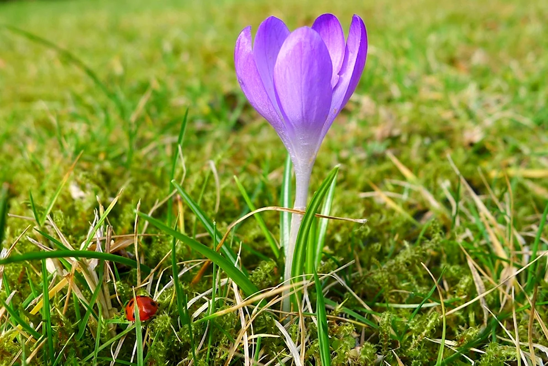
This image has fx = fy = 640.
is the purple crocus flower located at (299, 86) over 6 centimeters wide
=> No.
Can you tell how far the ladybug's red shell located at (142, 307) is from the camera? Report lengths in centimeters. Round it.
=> Approx. 15 centimeters.
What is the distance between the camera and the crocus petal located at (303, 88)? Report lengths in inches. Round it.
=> Approx. 5 inches.
